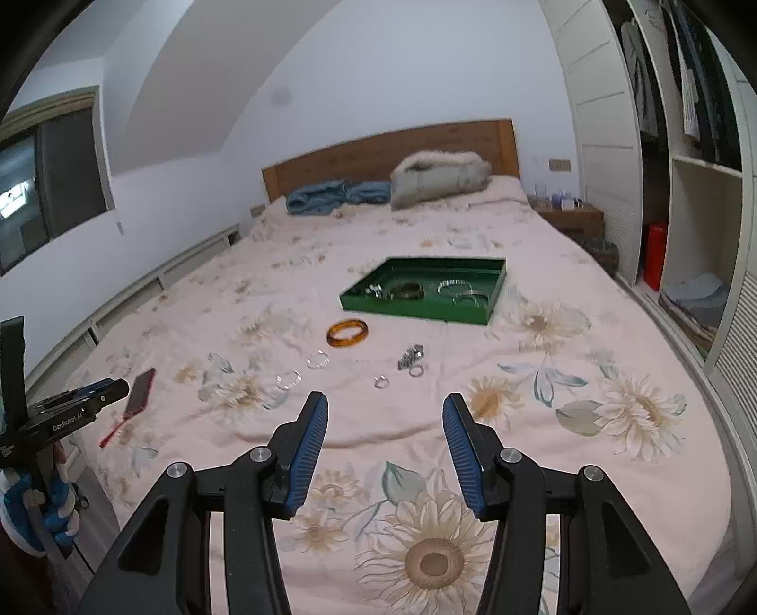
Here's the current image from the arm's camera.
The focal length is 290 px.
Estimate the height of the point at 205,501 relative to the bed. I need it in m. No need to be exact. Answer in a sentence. Its height is 0.21 meters.
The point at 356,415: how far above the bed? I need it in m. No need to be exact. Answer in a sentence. It's 0.00 meters up.
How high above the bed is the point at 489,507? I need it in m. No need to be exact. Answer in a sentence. Its height is 0.20 meters.
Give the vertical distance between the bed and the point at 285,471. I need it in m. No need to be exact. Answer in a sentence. Its height is 0.21 meters.
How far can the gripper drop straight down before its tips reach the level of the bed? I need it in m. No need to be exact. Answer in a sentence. The drop is 0.17 meters.
